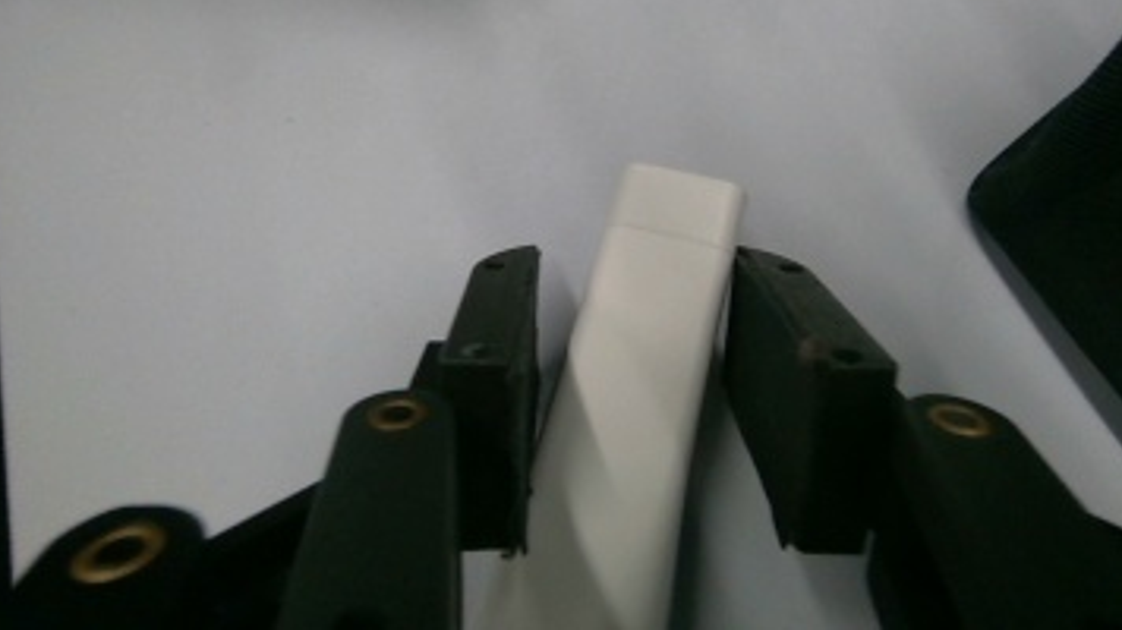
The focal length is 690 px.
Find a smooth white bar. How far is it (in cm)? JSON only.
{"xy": [594, 578], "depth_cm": 7.0}
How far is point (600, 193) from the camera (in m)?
0.126
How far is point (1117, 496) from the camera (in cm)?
10.0
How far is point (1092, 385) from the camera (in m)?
0.107
